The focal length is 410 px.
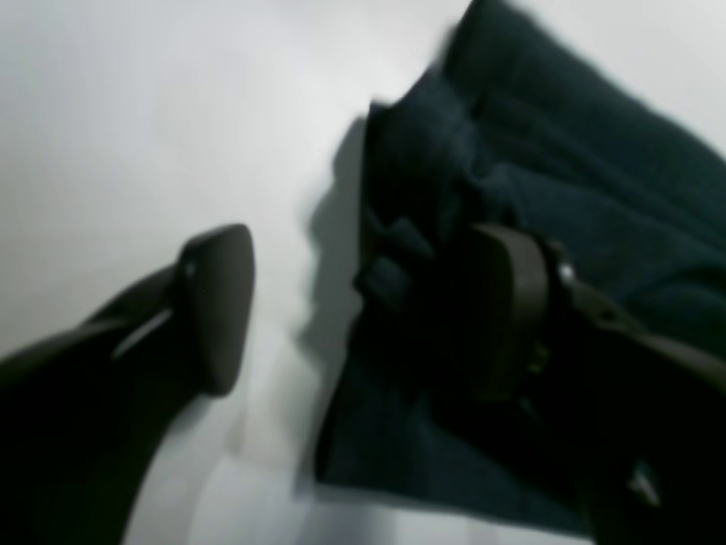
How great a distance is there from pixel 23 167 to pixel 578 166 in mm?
171

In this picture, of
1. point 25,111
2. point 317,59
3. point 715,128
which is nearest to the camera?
point 25,111

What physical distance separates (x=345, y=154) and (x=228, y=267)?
0.062m

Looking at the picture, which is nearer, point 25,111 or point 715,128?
point 25,111

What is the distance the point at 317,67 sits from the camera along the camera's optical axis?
13.6 cm

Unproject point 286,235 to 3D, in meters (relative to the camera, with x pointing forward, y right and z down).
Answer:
(0.127, -0.024, -0.011)

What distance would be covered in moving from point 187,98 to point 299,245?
55 millimetres

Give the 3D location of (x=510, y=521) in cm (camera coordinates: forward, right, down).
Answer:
(13.9, 5.1, 8.5)

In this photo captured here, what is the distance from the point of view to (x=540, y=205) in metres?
0.139

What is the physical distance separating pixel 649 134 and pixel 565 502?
0.138m

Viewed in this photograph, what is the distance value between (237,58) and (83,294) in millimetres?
83

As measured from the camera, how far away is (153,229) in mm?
116

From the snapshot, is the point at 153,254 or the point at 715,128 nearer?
the point at 153,254

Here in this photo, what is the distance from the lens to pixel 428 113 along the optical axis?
11.7 centimetres

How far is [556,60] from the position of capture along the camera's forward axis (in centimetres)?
14.2

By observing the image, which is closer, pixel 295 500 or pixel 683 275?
pixel 295 500

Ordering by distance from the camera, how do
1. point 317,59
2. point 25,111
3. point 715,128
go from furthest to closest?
point 715,128 > point 317,59 > point 25,111

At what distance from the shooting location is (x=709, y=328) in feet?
0.484

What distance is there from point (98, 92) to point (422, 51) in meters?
0.106

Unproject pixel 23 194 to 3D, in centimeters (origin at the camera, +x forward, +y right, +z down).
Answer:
(10.7, -9.0, -2.1)

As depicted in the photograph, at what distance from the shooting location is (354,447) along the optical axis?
122mm

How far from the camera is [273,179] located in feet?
0.418

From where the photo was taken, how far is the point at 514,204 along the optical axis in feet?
0.437
